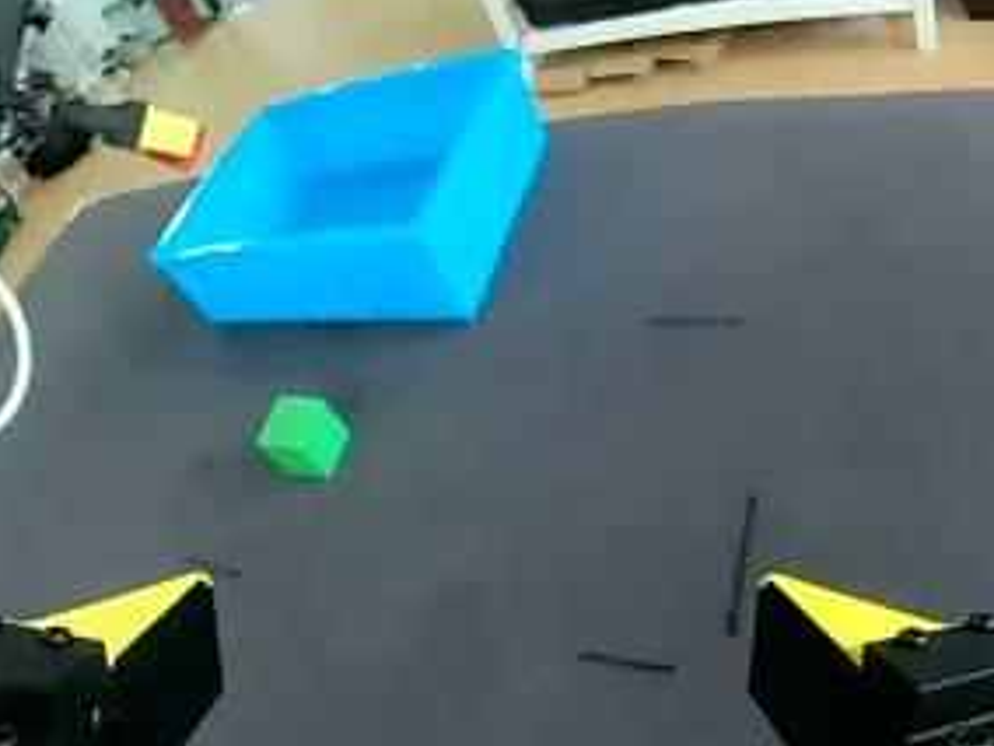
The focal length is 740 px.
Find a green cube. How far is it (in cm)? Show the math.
Location: (306, 436)
Opposite edges: (273, 405), (335, 467)
Size in pixels = √((335 − 273)² + (467 − 405)²) = 88 px
Real size ≈ 4.5 cm
Depth = focal length × real size ÷ size in pixels = 740 × 4.5 ÷ 88 = 37.8 cm
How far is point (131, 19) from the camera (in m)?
3.824
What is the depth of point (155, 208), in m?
0.690
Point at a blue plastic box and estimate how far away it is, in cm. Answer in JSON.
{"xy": [365, 197], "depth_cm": 52.5}
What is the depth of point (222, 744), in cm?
28.3
